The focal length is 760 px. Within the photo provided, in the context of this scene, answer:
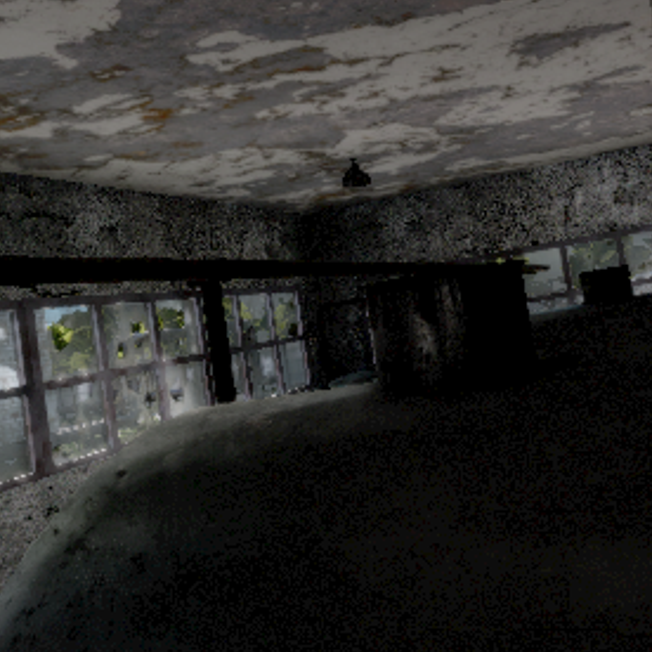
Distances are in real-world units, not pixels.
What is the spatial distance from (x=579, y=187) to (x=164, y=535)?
15.7m

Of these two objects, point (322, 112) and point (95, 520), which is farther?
point (322, 112)

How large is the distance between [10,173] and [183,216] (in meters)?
3.82

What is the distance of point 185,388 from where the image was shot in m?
58.4

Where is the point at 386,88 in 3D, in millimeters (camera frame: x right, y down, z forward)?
(802, -3050, 9481)

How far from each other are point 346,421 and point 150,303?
11.4 metres

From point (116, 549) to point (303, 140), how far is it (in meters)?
9.60

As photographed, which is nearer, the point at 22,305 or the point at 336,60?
the point at 336,60

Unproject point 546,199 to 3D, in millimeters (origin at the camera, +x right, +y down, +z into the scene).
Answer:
(5219, -2964, 16943)

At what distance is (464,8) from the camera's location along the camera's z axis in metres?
7.07

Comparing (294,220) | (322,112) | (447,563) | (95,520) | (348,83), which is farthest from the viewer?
(294,220)

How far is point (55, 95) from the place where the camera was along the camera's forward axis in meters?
8.54

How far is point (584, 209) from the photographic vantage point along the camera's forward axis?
54.3 feet

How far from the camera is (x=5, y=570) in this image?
432 inches

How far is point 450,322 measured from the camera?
302 centimetres

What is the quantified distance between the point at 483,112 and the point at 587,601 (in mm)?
10276

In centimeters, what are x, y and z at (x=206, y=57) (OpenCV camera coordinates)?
(-115, -274, 782)

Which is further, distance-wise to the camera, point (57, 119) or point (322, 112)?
point (322, 112)

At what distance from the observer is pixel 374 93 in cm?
963

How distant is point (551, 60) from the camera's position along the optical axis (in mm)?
8978

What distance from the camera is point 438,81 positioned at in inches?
370

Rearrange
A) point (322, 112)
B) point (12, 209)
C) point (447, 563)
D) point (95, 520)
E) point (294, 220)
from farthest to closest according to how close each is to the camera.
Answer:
1. point (294, 220)
2. point (12, 209)
3. point (322, 112)
4. point (95, 520)
5. point (447, 563)

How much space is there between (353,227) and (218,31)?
39.9 feet
